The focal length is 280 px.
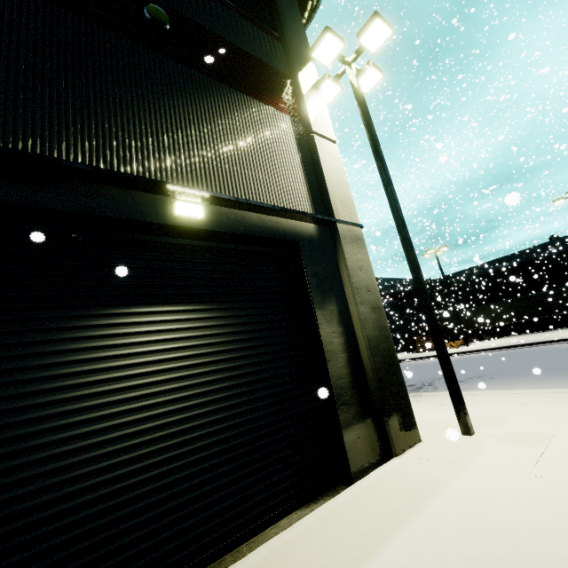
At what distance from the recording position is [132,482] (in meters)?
3.33

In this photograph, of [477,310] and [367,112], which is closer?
[367,112]

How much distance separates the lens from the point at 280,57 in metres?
7.76

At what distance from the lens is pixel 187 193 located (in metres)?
4.40

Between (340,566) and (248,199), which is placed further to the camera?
(248,199)

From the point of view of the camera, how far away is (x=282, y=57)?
25.6 feet

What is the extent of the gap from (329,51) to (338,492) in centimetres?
1007

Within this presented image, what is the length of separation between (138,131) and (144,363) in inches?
139

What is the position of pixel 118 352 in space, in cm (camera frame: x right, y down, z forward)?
(-213, 89, 366)

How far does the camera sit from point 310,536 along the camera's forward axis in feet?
11.4

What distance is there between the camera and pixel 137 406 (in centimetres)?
360

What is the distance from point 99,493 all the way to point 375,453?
14.4 feet

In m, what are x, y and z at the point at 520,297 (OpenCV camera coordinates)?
(25.34, 1.47, 30.42)

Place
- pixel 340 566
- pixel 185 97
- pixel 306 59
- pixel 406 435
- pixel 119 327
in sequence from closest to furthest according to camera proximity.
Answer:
pixel 340 566 < pixel 119 327 < pixel 185 97 < pixel 406 435 < pixel 306 59

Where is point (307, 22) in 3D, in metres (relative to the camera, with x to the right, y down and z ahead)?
(0.84, -9.30, 10.10)

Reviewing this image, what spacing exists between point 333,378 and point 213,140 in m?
4.96

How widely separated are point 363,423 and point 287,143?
624cm

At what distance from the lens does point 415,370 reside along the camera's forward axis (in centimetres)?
1922

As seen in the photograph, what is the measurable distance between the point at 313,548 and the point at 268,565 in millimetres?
529

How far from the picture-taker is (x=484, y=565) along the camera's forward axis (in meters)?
2.56

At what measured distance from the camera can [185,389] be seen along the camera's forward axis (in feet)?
13.1

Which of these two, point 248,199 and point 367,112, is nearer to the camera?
point 248,199

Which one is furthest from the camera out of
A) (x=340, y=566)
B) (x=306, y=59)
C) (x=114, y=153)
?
(x=306, y=59)
